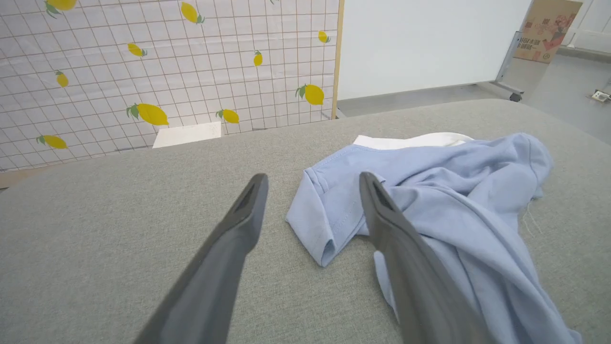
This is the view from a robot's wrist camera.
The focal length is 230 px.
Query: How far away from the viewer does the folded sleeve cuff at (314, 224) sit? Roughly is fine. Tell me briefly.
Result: Approximately 219mm.
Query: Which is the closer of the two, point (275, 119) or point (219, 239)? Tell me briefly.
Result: Point (219, 239).
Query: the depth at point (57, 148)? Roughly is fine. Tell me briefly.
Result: Looks like 770mm.
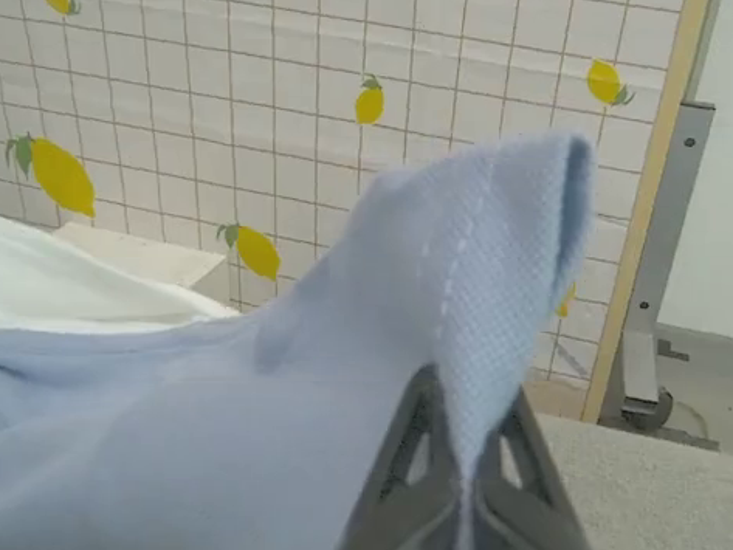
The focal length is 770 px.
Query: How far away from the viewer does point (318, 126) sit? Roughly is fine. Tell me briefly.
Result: Approximately 830mm.
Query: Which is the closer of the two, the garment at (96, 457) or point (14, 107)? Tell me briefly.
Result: The garment at (96, 457).
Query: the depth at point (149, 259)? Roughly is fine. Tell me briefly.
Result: Looks like 908mm.
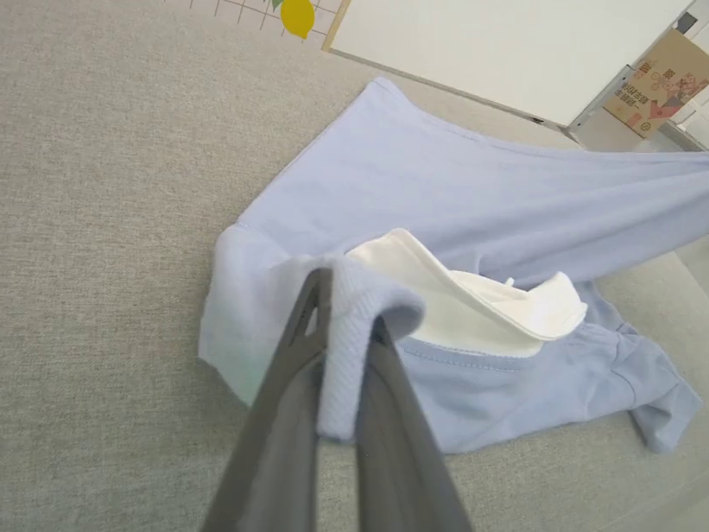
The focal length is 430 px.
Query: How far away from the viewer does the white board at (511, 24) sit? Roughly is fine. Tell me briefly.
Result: Approximately 1256mm.
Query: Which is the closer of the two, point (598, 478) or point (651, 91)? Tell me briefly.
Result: Point (598, 478).
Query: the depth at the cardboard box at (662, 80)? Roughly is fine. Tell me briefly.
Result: Looks like 2338mm.
